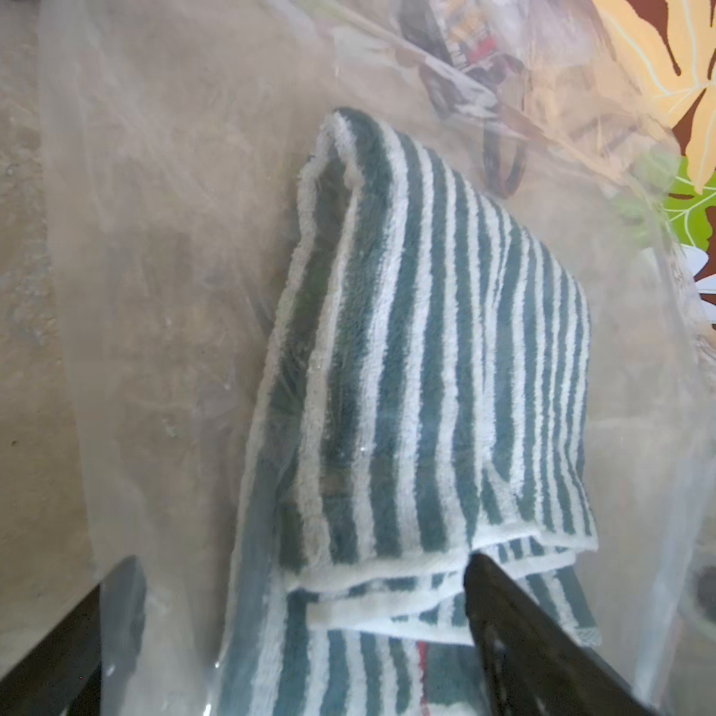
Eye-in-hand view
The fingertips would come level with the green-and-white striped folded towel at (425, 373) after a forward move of 6 centimeters.
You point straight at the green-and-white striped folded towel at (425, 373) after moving 4 centimeters to the right and 2 centimeters up.
